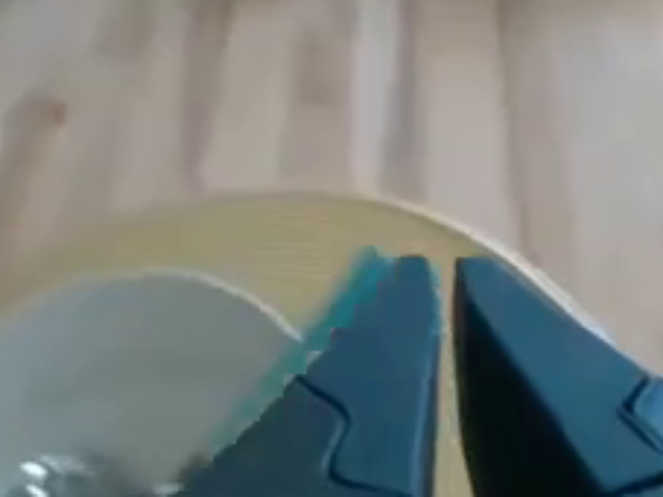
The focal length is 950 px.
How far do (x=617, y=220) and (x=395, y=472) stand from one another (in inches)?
19.62

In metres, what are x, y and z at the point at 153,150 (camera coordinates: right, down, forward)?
(-0.107, -0.060, 0.576)

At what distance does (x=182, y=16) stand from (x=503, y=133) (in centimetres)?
24.2

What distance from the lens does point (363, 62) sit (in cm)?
62.3

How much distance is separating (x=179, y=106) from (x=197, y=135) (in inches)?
1.19

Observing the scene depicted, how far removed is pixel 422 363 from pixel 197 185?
0.49 metres

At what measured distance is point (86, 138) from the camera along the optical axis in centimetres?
58.4

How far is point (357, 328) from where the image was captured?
0.282 feet

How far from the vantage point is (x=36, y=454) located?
44.3 cm

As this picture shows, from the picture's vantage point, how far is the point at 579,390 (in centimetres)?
7.5

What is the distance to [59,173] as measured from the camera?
56.5 centimetres

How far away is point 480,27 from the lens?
64.4cm

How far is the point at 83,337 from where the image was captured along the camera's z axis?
44.3 cm

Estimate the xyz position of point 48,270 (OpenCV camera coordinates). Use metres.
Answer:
(-0.150, 0.010, 0.518)

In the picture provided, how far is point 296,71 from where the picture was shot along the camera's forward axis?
618mm

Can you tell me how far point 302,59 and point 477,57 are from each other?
0.12 meters

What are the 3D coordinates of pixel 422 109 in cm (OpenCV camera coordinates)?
(5.8, -8.9, 59.4)

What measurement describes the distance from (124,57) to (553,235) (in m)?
0.31
